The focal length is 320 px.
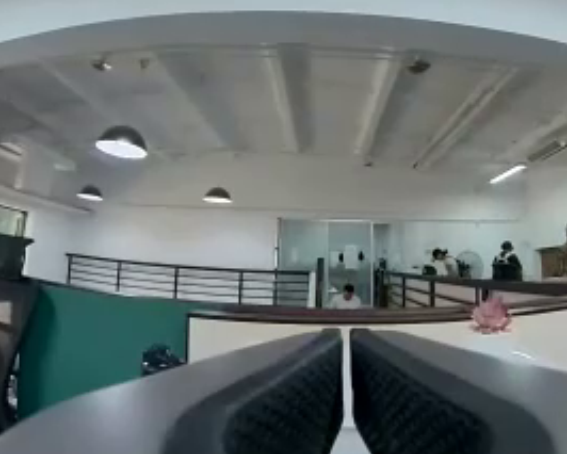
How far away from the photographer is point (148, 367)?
1.927 ft

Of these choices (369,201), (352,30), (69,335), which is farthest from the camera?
(369,201)

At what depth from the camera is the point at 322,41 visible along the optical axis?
1.29m

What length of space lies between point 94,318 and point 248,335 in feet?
1.71

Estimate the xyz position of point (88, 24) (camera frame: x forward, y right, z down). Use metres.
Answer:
(1.250, -0.957, -0.903)

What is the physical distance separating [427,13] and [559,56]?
0.77 meters

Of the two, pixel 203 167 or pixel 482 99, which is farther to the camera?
pixel 203 167

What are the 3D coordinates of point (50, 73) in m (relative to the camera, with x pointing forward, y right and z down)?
(3.435, -3.034, -1.799)

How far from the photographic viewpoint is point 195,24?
1.24 m

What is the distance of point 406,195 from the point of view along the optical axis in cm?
512.8

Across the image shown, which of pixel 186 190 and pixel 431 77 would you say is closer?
pixel 431 77

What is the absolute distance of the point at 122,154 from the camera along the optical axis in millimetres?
3070

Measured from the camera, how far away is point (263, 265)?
18.099 feet

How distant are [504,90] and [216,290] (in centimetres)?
541.5

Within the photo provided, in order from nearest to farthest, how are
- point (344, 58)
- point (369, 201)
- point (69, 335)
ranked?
point (69, 335), point (344, 58), point (369, 201)

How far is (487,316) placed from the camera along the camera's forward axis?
1.169 ft

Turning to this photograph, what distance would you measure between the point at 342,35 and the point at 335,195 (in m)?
4.11

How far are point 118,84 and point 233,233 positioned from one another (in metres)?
2.95

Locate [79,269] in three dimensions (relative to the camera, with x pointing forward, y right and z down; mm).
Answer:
(5850, -3869, 891)

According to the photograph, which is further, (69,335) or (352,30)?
(352,30)

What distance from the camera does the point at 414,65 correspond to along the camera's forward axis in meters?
2.51

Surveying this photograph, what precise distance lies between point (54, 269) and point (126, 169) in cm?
241.0

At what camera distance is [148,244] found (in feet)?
18.62
